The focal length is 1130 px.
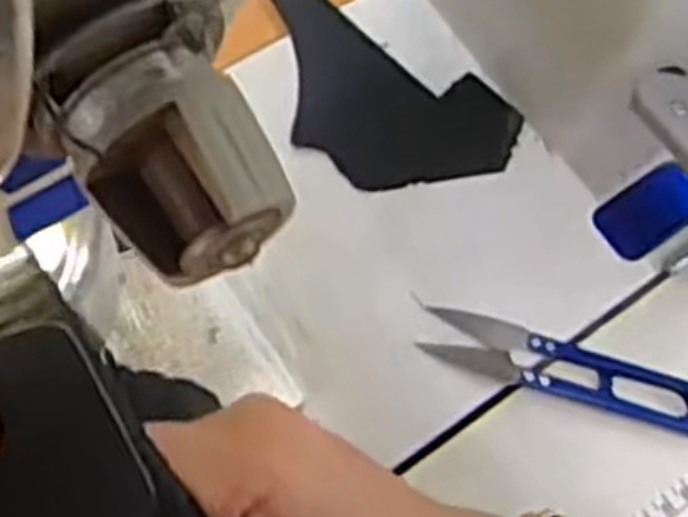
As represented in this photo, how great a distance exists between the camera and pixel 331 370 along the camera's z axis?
45.6 cm

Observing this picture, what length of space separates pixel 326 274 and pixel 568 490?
5.02 inches

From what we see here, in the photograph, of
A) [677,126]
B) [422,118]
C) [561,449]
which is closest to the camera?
[677,126]

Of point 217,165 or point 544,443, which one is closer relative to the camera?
point 217,165

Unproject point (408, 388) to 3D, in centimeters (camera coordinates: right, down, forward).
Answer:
(2.6, 5.1, 45.5)

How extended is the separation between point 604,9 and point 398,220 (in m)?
0.127

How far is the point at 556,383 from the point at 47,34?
361 millimetres

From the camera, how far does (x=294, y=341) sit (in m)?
0.458

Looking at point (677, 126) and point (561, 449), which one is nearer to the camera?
point (677, 126)

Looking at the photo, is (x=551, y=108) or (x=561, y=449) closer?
(x=561, y=449)

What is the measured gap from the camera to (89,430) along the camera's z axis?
23.7 centimetres

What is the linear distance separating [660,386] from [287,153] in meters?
0.183

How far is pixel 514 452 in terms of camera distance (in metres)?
0.449

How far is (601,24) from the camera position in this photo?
42.8 centimetres

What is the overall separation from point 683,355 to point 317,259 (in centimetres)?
15.8

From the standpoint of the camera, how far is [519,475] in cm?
44.6

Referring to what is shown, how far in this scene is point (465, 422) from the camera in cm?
45.1

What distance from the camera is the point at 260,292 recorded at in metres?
0.463

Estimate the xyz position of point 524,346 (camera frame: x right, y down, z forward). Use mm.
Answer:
(74, 36, 465)

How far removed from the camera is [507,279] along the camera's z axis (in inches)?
19.12

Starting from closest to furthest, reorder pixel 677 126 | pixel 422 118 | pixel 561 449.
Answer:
pixel 677 126 < pixel 561 449 < pixel 422 118

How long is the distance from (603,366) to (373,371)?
0.309ft

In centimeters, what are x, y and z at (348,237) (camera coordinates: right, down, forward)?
(0.2, -0.9, 47.5)
